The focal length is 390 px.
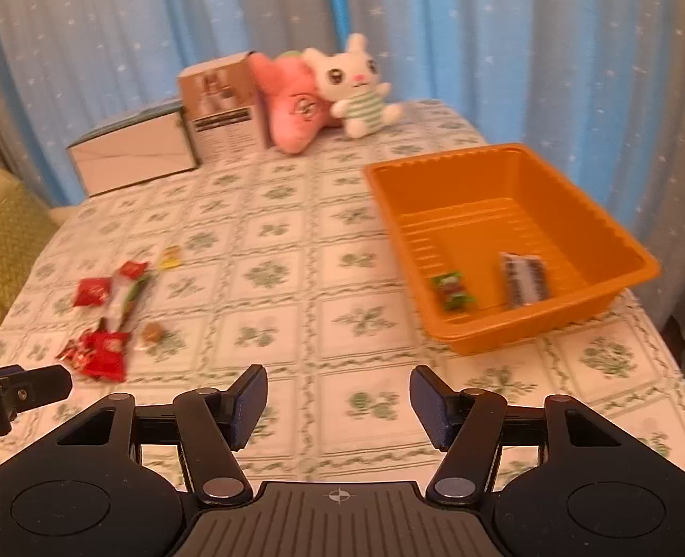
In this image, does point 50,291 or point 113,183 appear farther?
point 113,183

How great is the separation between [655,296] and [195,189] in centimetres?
133.7

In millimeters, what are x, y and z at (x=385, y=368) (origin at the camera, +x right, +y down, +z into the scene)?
(35, 73, 315)

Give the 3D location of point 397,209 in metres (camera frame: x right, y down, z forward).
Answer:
(0.066, -0.083, 0.466)

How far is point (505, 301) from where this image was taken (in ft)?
1.14

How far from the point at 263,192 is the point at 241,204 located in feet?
0.13

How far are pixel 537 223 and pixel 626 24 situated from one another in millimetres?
716

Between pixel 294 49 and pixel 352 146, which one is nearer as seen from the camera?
pixel 352 146

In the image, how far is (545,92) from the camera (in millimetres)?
772

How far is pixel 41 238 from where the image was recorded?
108.8cm

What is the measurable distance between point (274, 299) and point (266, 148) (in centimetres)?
41.7

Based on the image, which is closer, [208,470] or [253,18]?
[208,470]

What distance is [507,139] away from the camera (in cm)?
89.9

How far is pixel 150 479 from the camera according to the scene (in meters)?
0.06

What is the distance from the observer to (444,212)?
463 millimetres

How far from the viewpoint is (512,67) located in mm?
772

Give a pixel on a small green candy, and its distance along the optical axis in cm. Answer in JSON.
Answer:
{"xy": [453, 290], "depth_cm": 34.6}

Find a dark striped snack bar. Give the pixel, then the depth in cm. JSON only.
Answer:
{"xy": [523, 278], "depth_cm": 33.1}

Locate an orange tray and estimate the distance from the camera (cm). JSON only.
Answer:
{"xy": [599, 220], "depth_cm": 31.8}

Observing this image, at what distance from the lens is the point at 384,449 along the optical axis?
26.1 cm
